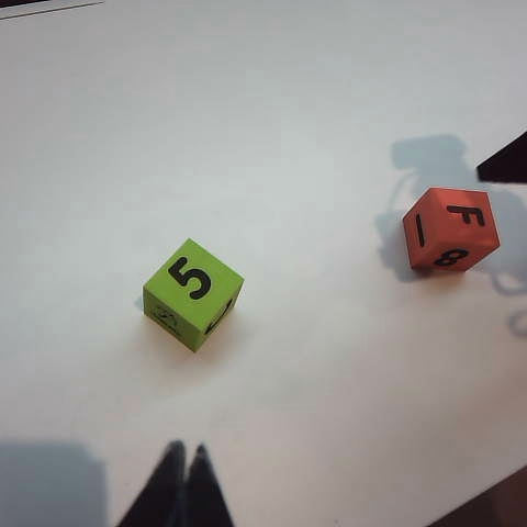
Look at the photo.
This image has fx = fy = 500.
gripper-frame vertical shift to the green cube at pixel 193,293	down by 102 millimeters
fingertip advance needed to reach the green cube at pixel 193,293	222 millimeters
